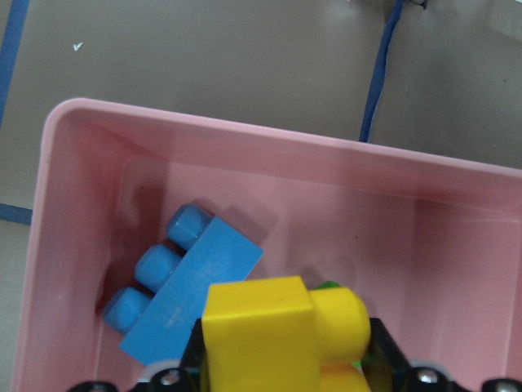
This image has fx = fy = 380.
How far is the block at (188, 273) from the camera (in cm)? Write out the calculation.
Real size ≈ 9.2 cm
Endpoints: (129, 353), (227, 223)
Size in the image = √((227 − 129)² + (353 − 223)²) = 163 px
Depth = focal length × real size / size in the image = 380 × 9.2 / 163 = 21.4 cm
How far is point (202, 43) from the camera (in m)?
0.26
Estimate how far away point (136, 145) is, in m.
0.22
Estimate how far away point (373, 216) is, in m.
0.28
